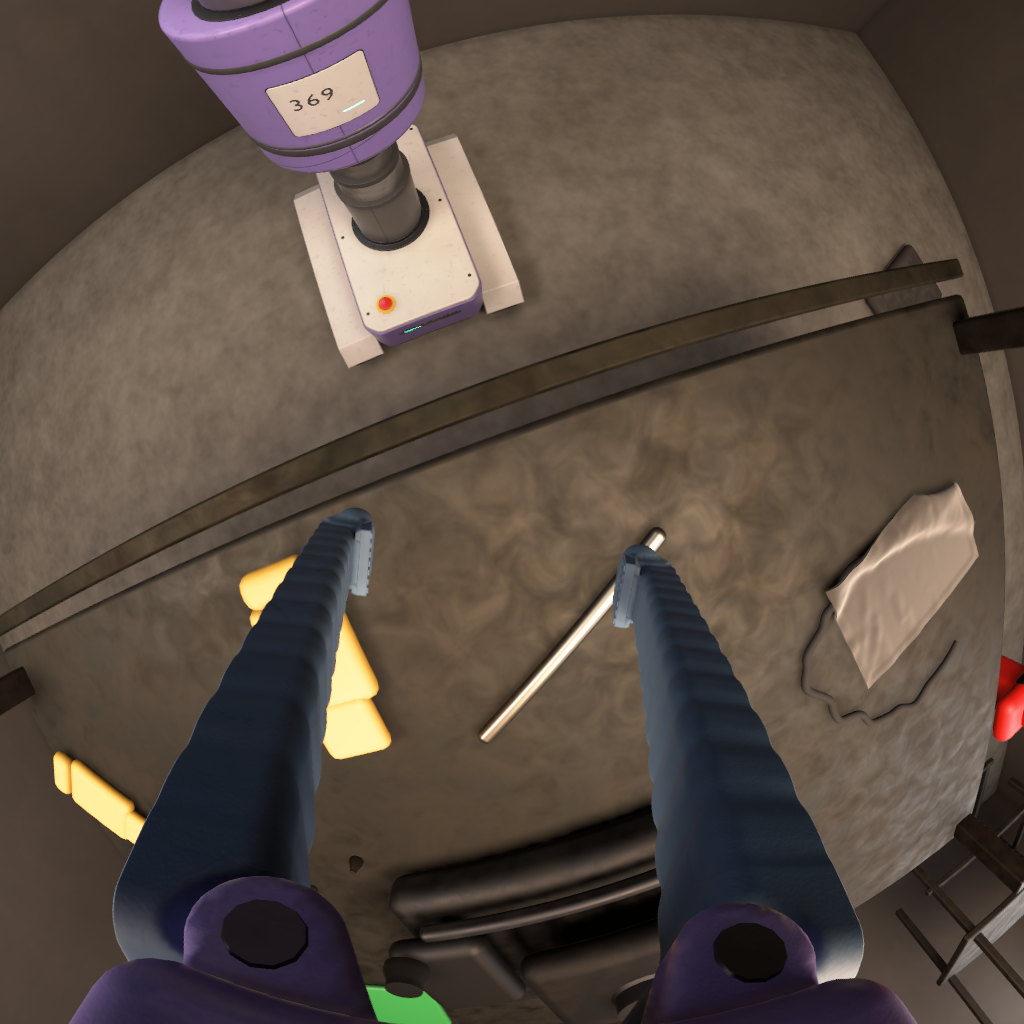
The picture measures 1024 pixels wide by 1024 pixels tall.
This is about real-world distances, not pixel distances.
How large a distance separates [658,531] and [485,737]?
34.0cm

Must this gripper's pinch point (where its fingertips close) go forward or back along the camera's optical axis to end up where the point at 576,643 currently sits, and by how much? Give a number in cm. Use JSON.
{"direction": "forward", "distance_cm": 27.8}

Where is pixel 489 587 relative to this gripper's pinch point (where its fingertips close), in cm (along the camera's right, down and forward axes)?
(-1.7, 5.8, 28.6)

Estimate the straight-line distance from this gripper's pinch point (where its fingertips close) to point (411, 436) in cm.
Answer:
29.6

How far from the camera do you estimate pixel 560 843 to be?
614mm

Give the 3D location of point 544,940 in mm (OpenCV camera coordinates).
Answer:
(52, 684, 579)

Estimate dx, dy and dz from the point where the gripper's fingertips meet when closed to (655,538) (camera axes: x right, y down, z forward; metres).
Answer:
(0.179, -0.002, 0.264)

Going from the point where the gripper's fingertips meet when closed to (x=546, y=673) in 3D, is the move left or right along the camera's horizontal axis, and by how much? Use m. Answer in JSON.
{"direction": "right", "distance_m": 0.053}

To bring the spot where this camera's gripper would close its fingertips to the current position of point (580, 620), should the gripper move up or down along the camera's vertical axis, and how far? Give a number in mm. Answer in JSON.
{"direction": "down", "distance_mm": 98}

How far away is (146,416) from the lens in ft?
4.282

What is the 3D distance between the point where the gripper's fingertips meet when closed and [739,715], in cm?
20.9

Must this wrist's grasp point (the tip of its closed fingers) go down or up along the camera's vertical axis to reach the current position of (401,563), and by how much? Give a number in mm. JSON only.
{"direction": "down", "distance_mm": 29}

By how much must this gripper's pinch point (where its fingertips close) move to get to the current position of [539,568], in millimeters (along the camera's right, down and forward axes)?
(43, 35, 285)

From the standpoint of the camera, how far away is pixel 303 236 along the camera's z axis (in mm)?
1134

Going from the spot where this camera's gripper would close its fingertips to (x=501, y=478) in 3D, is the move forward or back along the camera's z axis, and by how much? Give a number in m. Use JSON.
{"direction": "forward", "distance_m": 0.269}

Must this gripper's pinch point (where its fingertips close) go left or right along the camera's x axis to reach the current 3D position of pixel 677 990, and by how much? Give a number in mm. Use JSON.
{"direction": "right", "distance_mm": 27}

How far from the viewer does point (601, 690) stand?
61.1 cm

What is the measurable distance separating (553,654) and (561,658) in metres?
0.011

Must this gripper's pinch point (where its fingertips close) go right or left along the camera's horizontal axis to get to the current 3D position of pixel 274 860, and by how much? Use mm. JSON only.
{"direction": "left", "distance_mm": 21}
